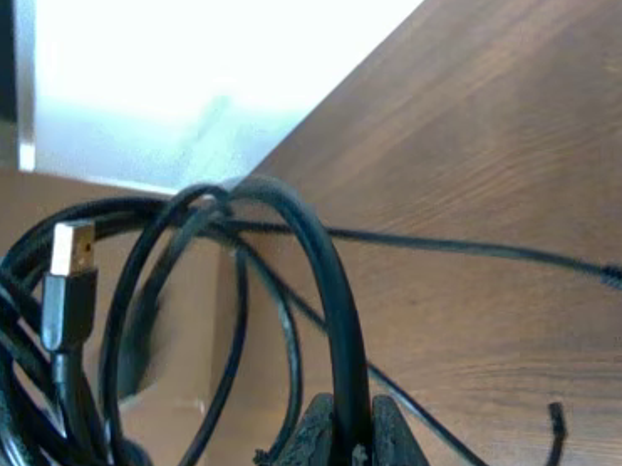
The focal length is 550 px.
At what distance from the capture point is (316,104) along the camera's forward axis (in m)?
0.796

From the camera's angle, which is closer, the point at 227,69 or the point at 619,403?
the point at 619,403

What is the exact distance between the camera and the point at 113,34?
2.185 ft

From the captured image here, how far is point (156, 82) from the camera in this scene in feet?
2.500

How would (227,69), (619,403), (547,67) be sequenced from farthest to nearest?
(227,69) → (547,67) → (619,403)

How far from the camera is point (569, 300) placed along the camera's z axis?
35.2 centimetres

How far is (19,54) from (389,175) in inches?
21.71

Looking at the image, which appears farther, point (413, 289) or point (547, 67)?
point (413, 289)

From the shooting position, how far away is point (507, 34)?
0.446m

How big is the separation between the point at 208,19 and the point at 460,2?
0.285 m

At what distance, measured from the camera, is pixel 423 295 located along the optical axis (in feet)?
1.641

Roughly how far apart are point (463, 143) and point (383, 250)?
0.151 m

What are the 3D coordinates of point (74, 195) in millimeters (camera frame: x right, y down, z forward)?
(-445, -72, 1070)

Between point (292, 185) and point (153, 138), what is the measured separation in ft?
0.852

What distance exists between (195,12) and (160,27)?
0.181ft

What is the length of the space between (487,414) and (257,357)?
1.686 feet

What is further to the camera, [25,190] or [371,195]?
[25,190]

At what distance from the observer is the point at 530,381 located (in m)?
0.373

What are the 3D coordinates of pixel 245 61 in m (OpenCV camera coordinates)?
(-0.082, -0.220, 0.704)

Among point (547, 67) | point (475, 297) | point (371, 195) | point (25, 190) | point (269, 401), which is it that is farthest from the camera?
point (25, 190)

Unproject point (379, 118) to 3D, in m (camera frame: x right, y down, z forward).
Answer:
(0.081, -0.133, 0.626)

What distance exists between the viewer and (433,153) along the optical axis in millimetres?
518

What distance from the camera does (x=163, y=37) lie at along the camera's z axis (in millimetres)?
664
